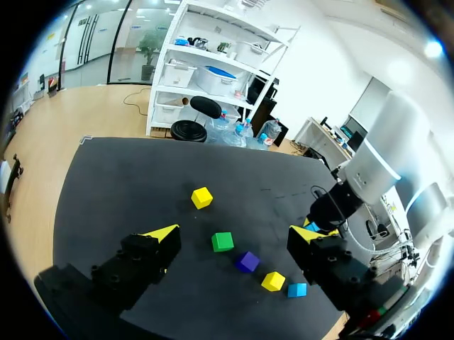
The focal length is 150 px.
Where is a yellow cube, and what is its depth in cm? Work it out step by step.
Pixel: (202, 197)
Opposite edges: (193, 202), (210, 192)
Span in pixels = √((210 − 193)² + (202 − 192)²) = 20 px
Actual span ≈ 4.1 cm
Distance from the camera = focal length × actual span ÷ span in pixels = 150 × 4.1 ÷ 20 = 30.8 cm
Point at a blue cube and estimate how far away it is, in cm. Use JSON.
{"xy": [298, 290], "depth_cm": 21.4}
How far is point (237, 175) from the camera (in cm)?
42.1
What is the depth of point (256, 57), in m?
1.125
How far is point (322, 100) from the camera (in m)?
2.124
